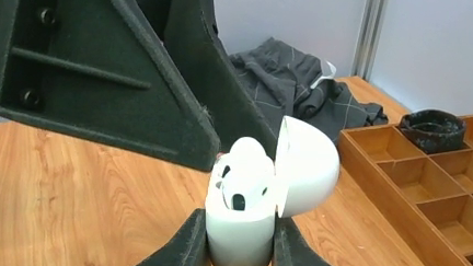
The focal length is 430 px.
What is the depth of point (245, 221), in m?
0.116
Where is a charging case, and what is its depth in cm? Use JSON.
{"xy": [307, 162], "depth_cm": 11.8}
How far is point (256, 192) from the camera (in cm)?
12.2
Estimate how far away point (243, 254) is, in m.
0.120
